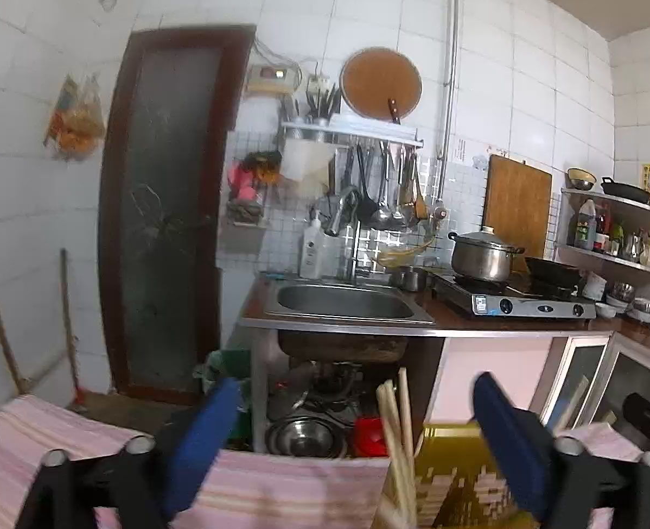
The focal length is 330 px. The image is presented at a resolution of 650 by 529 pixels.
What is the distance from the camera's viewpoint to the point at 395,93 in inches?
53.00

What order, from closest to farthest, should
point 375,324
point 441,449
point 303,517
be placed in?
point 441,449
point 303,517
point 375,324

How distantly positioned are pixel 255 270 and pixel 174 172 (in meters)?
0.576

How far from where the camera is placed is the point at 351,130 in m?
1.316

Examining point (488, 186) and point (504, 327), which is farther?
point (488, 186)

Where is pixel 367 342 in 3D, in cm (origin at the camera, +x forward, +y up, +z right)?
(101.7, -24.1, 13.1)

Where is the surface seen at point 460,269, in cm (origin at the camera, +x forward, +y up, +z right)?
(117.7, -1.4, 50.4)

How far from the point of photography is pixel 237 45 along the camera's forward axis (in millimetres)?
1254

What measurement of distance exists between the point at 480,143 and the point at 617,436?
4.671 ft

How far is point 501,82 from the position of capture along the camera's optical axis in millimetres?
1391

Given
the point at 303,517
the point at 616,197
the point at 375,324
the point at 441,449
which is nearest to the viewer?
the point at 441,449

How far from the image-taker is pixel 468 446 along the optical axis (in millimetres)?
225

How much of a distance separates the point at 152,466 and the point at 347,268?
1.362 meters

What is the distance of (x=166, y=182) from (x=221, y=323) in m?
0.691

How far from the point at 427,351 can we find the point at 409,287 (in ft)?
1.259

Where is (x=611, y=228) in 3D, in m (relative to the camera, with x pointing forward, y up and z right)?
(1.391, 0.247, 1.617)

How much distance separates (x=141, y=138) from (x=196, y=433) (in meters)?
1.599

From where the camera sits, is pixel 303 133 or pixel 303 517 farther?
pixel 303 133

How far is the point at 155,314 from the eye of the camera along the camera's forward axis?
4.821ft

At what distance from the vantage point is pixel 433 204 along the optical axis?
1.427 meters

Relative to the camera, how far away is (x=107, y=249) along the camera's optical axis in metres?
1.374

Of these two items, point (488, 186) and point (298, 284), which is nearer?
point (298, 284)

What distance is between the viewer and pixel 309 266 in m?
1.397
